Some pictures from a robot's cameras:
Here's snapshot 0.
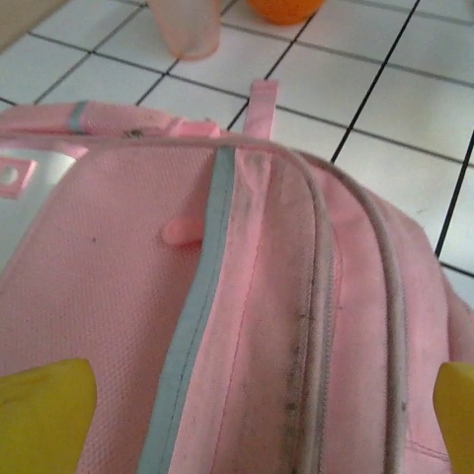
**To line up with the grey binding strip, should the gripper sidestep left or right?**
left

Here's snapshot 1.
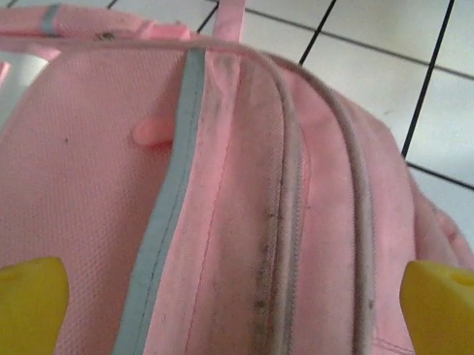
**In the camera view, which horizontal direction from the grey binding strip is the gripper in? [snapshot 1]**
right

